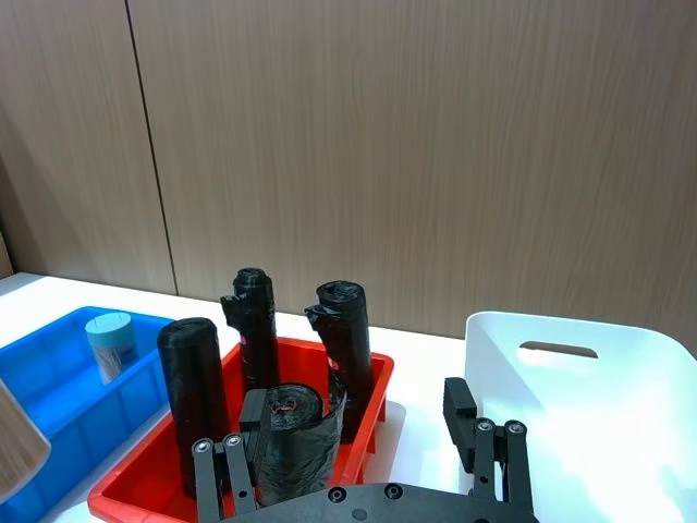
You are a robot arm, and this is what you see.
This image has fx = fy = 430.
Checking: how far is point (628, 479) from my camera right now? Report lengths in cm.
39.2

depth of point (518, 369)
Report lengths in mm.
465

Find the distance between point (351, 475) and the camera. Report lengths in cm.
32.1

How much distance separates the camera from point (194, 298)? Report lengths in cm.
76.1

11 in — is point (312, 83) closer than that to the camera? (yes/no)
No.

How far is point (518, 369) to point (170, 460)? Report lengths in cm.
35.8

